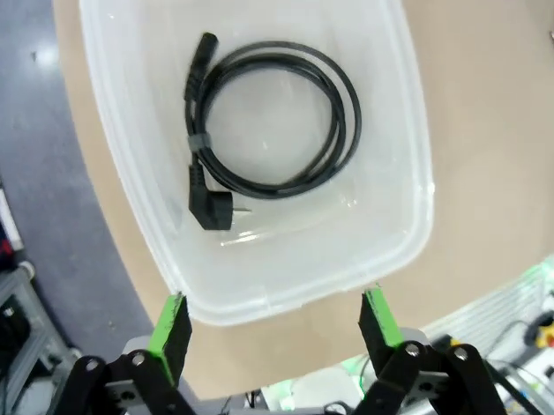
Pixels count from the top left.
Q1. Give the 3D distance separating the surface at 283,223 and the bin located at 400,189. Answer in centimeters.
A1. 12.6

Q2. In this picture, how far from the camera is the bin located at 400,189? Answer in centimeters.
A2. 25.5

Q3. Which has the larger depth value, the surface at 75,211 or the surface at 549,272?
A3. surface at 75,211

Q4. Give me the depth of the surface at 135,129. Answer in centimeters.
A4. 26.6

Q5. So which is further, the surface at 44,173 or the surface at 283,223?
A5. surface at 44,173

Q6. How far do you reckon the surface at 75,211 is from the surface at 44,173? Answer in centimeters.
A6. 20.7

